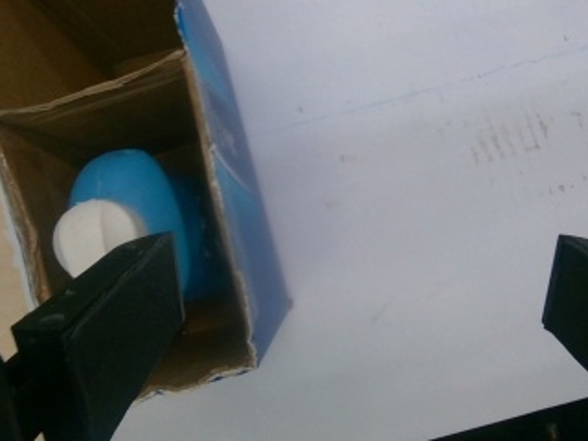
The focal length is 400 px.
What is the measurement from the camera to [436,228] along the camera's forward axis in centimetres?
34.4

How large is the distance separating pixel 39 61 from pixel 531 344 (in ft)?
1.397

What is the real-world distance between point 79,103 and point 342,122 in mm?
208

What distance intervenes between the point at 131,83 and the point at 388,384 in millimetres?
300

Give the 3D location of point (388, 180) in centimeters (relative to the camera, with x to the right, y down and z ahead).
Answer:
(8.4, -3.5, 34.9)

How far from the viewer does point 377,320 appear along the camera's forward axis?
0.344 m

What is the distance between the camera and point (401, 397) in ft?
1.114

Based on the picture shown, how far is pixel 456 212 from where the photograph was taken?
34.4 cm

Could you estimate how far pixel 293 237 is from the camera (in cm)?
35.1

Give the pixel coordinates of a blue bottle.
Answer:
(129, 197)

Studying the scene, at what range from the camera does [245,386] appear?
13.71 inches

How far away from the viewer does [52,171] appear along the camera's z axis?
0.740ft

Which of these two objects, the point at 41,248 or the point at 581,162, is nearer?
the point at 41,248

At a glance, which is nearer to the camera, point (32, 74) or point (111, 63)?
point (32, 74)

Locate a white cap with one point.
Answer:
[92, 236]

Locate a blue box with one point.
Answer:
(236, 228)

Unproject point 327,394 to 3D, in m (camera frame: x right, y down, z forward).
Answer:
(0.030, 0.151, 0.344)

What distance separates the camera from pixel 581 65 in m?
0.343

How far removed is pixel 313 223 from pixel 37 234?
20.7 centimetres

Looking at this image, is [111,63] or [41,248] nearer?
[41,248]
